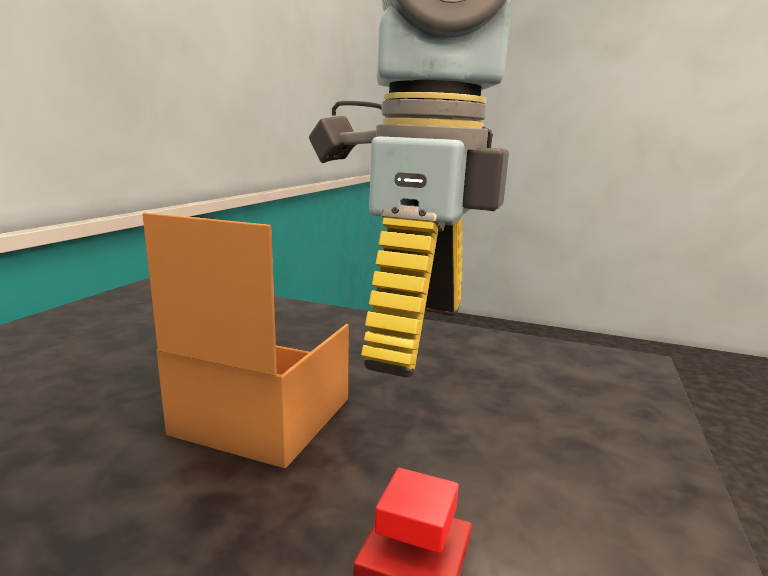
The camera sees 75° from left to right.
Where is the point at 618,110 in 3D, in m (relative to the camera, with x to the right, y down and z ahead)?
(1.337, -1.012, 2.866)

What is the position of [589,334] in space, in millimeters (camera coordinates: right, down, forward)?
(1308, 296, 3200)

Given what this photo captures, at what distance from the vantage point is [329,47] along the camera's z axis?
205.1 cm

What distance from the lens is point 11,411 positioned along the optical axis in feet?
1.785

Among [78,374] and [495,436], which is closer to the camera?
[495,436]

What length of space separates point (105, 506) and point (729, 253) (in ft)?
10.852

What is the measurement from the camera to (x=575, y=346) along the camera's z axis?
0.760 metres

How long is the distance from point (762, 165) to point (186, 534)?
3291 millimetres

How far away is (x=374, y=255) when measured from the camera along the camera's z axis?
2791 millimetres

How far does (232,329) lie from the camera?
0.437 metres

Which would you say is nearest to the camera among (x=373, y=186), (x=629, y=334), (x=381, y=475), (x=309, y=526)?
(x=373, y=186)

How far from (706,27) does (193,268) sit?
3.168 meters

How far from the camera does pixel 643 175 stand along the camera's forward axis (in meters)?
2.907

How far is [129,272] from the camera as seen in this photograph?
1225 mm

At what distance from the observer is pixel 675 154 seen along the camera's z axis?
2.825 meters

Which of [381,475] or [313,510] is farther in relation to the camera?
[381,475]

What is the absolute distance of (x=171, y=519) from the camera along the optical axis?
40.0 cm

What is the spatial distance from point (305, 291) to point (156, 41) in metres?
1.079

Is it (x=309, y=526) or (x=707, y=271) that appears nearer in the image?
(x=309, y=526)

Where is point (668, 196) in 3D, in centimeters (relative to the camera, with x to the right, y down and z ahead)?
(163.6, -52.6, 289.1)

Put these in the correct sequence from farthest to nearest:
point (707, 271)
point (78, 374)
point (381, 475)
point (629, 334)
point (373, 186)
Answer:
point (629, 334)
point (707, 271)
point (78, 374)
point (381, 475)
point (373, 186)

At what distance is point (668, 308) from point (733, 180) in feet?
2.605

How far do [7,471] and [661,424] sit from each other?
2.142 feet
